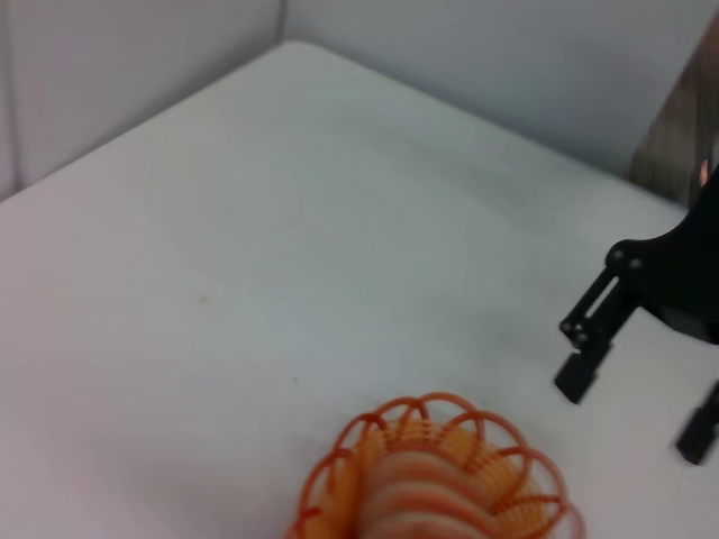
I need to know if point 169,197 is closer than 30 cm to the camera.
No
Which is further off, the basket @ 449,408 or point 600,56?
Point 600,56
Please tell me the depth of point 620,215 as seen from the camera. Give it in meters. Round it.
Around 0.68 m
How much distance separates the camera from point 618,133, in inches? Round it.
Around 28 in
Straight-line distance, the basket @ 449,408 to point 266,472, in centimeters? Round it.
Around 13 cm
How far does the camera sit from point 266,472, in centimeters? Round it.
Around 37 cm
